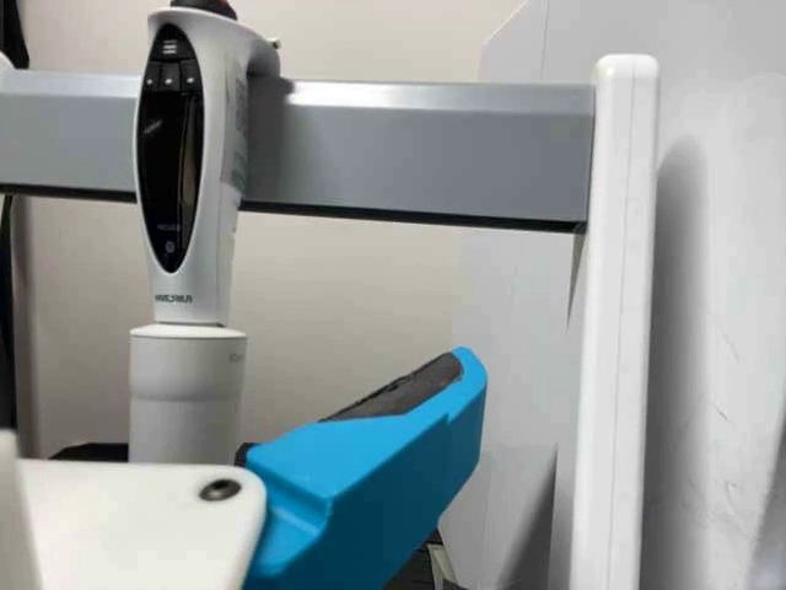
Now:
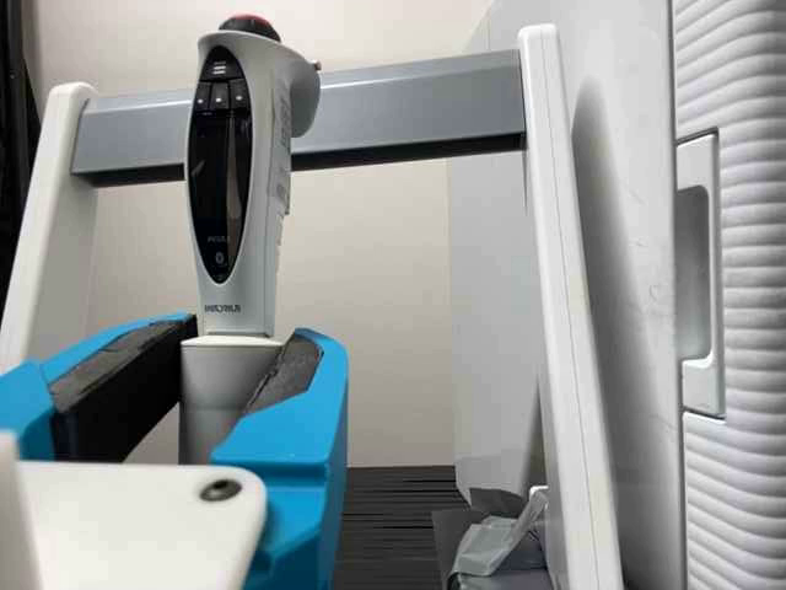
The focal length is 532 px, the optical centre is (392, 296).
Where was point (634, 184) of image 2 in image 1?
[731, 326]
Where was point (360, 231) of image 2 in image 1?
hidden
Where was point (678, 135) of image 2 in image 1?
out of view
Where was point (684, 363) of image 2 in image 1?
out of view
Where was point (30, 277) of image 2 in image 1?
out of view
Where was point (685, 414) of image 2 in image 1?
out of view
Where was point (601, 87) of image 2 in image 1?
[704, 158]
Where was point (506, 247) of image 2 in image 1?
[527, 299]
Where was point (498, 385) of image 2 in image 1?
[492, 449]
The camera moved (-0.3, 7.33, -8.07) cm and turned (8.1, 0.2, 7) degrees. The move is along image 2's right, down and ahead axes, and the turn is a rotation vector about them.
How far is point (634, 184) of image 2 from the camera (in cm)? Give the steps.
In image 1: (731, 326)
Lens distortion: small
Corrected for the turn = (731, 326) rotated by (-8.1, -0.2, -7) degrees = (738, 360)
Parallax in y = 360 - 184 = 176 px
Pixels from centre = 360 - 296 = 64 px
Depth = (focal length × move down - pixels from centre × move ahead) / parallax = (532 × 7.33 - 64 × (-8.07)) / 176 = (3899.56 - (-516.48)) / 176 = 4416.04 / 176 = 25.1 cm
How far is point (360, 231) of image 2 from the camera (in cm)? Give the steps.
In image 1: hidden, so can't triangulate
Estimated depth ≈ 92.6 cm
